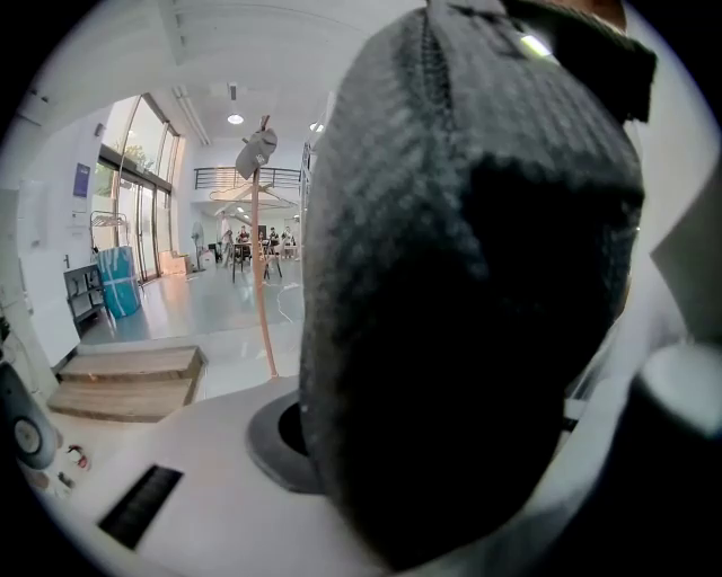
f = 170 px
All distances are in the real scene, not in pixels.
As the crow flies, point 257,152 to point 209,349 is 1.6m.
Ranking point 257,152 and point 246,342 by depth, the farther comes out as point 246,342.
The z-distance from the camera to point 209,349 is 1.2m.
